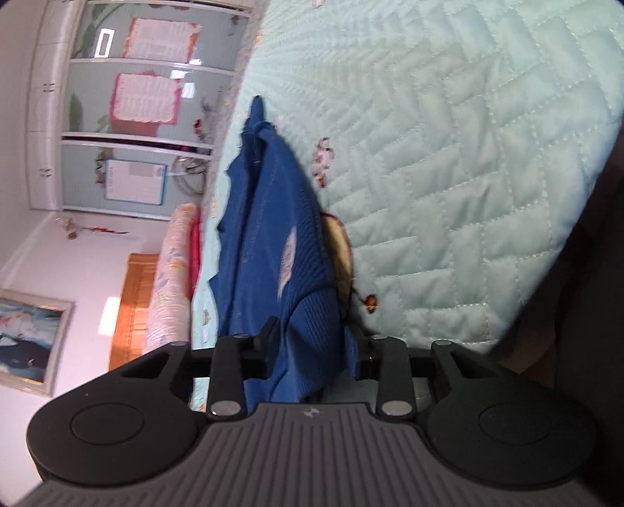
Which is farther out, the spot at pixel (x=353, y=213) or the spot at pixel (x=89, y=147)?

The spot at pixel (x=89, y=147).

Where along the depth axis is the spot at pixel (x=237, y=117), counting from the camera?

Approx. 74.2 cm.

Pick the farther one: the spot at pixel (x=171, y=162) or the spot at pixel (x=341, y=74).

The spot at pixel (x=171, y=162).

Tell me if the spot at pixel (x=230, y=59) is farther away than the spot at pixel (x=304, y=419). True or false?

True.

